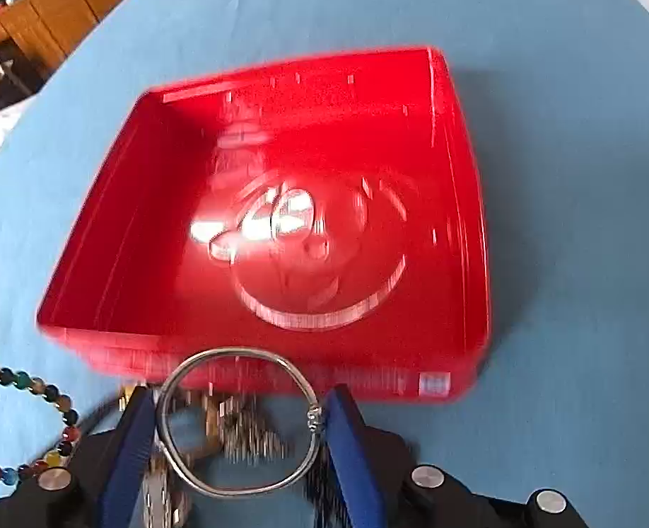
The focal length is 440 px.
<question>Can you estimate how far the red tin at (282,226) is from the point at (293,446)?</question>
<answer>about 5.9in</answer>
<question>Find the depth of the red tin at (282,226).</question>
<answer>about 11.9in</answer>
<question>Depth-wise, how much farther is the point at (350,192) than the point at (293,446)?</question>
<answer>about 3.5in</answer>
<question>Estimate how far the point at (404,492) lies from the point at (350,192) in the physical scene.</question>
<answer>about 9.8in</answer>
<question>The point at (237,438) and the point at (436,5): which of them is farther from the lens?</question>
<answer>the point at (436,5)</answer>
